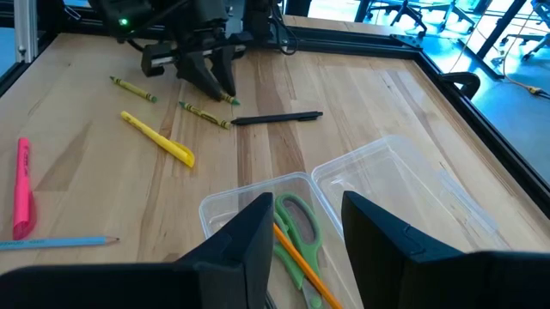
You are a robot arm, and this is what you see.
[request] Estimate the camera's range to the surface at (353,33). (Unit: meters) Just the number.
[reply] 0.661
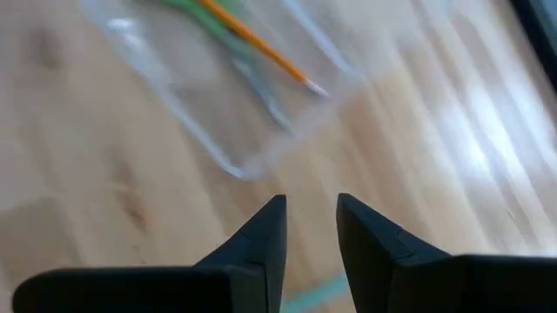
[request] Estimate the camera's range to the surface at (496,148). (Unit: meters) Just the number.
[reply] 0.299
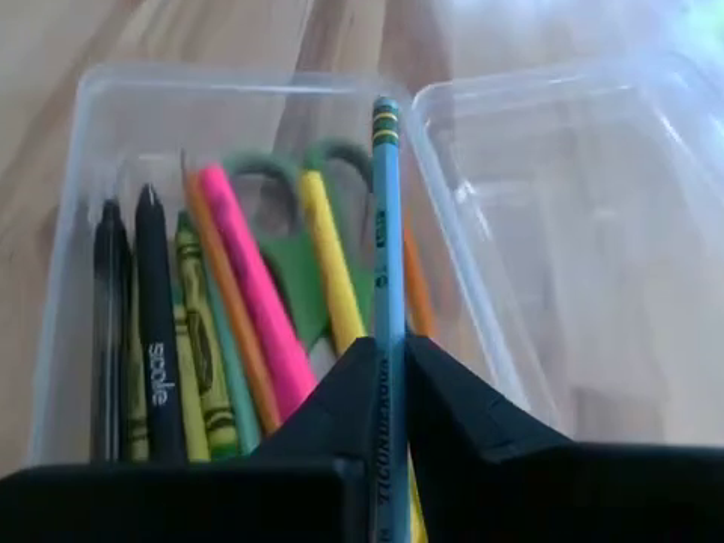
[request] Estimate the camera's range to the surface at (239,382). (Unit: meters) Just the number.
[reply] 0.158
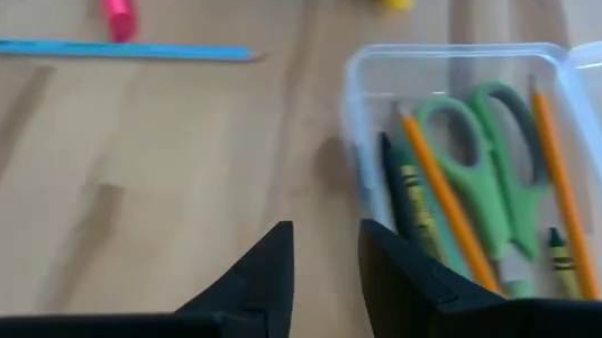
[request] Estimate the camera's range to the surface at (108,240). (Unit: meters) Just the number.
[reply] 0.165
